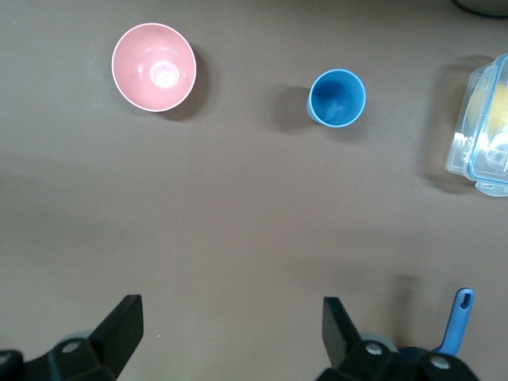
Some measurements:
Report the vector from the camera to the blue cup as three numbers in cm, with axes x right, y up, z forward.
(14.0, 16.2, 52.6)

